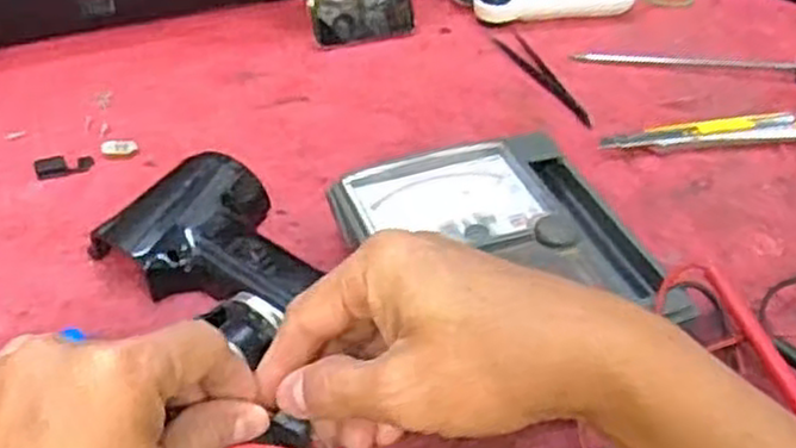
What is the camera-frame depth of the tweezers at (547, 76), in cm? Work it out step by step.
Edges: (495, 36), (592, 128)
Real size across the line of sight ≈ 8.8 cm
Apparent size = √((592 - 495)² + (128 - 36)²) = 134 px
Focal length ≈ 890 px
Distance = focal length · real size / apparent size = 890 · 8.8 / 134 = 58.4 cm
